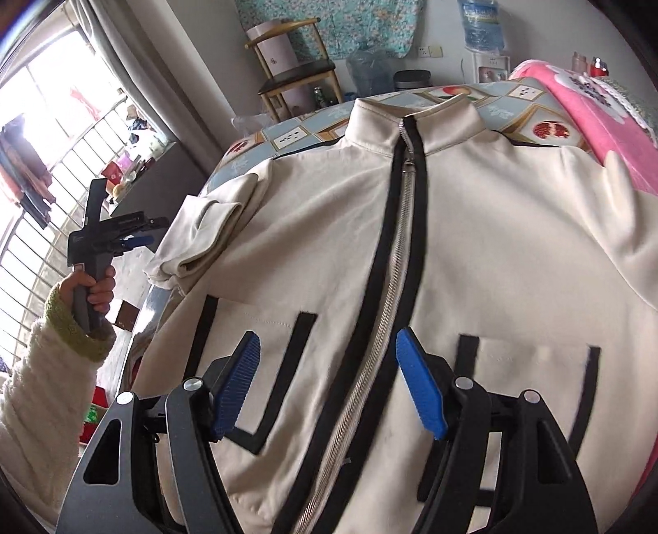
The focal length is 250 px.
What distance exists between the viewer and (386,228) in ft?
0.74

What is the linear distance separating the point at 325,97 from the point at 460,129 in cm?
166.8

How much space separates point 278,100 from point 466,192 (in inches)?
64.51

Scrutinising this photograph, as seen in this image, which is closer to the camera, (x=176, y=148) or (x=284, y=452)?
(x=284, y=452)

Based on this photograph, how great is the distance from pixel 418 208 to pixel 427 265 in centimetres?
6.6

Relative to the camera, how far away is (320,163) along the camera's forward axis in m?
0.32

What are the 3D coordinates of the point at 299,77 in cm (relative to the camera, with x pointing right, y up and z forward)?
(-13.0, 93.8, 95.5)

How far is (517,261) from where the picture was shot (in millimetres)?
163

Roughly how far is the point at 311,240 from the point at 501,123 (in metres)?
0.34

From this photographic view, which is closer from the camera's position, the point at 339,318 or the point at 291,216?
the point at 339,318

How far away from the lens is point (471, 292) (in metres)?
0.17

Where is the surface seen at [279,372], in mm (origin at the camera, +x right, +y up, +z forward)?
(-36, -80, 186)

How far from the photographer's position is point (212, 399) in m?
0.07

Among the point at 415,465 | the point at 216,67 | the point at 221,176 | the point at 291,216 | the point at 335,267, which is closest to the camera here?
the point at 415,465

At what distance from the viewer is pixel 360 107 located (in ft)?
0.91

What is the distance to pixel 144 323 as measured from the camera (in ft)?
0.95

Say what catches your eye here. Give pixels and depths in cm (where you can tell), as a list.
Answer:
- silver zipper (395,263): 20.5 cm
- pink blanket (592,123)
- cream zip-up jacket (473,247): 18.7 cm

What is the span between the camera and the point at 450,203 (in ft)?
0.71
